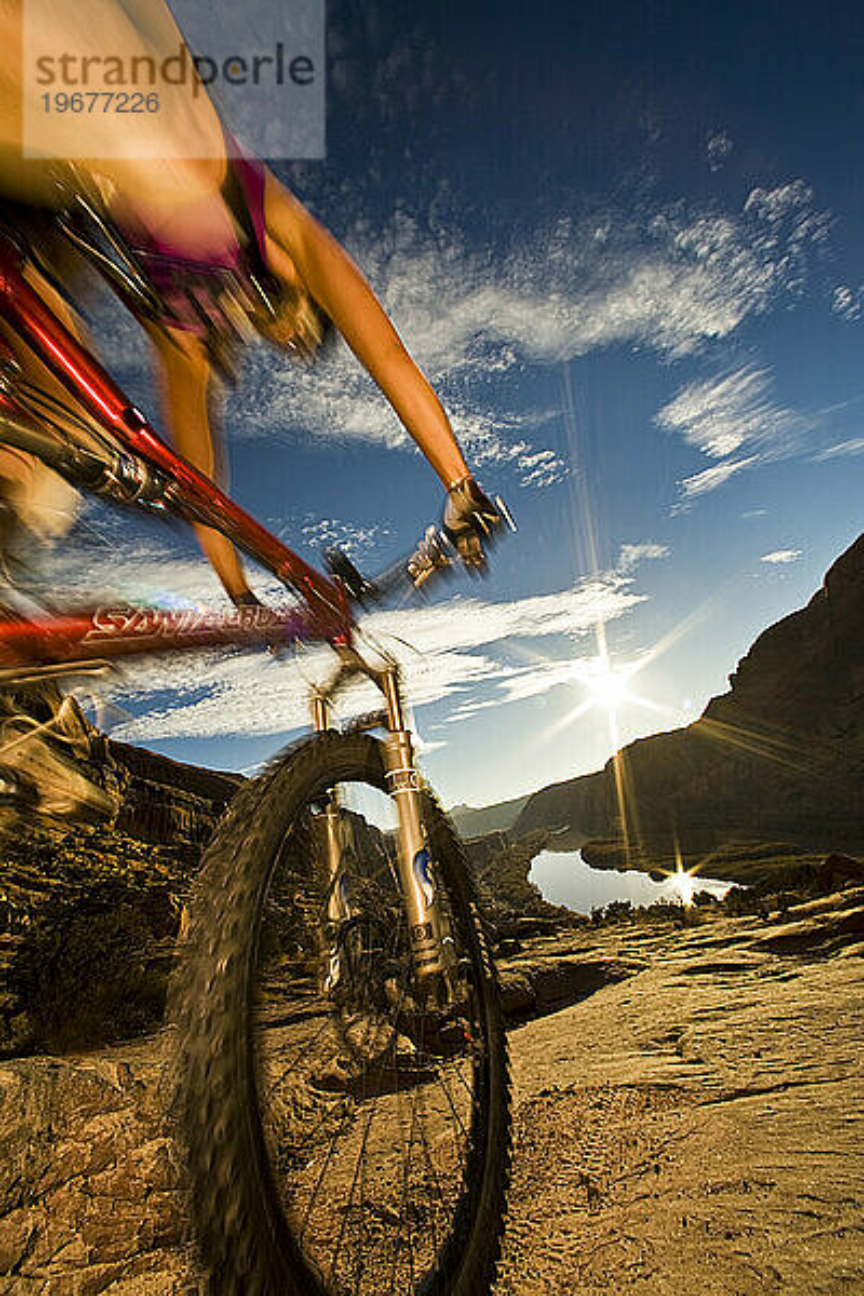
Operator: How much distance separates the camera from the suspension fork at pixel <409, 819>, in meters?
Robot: Approx. 0.955 meters
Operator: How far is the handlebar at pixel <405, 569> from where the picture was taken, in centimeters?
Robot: Approx. 101.8 centimeters
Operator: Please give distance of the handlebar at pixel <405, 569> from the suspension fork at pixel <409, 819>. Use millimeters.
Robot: Approx. 351 millimeters
